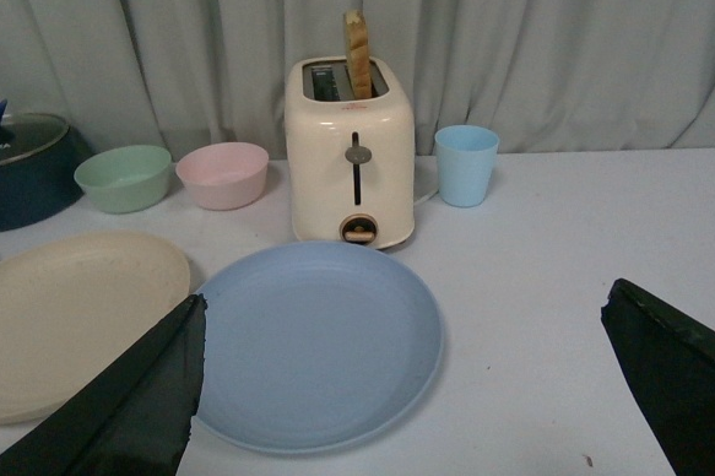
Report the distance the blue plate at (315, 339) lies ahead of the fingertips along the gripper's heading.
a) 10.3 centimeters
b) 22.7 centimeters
b
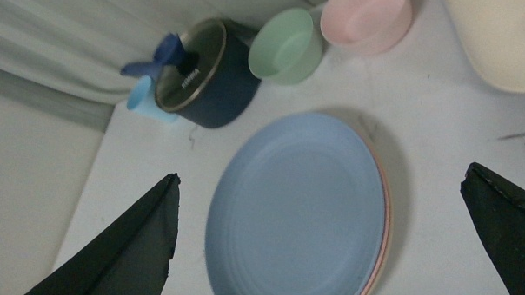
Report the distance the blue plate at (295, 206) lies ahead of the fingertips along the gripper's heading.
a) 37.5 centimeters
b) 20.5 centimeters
b
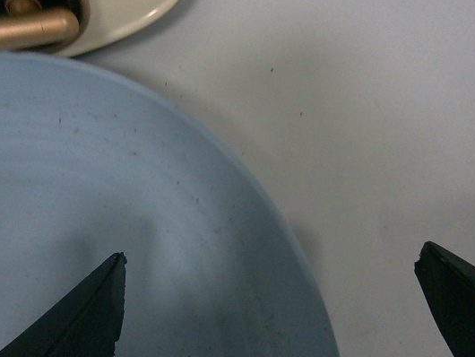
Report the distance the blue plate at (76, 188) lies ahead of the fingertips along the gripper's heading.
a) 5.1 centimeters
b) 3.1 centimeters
b
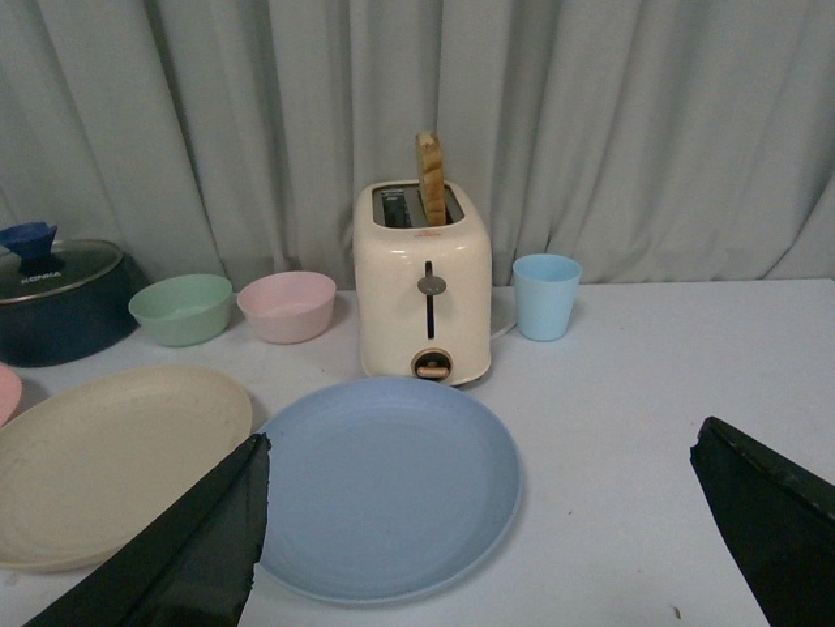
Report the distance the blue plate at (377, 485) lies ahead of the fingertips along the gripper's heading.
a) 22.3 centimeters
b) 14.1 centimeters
a
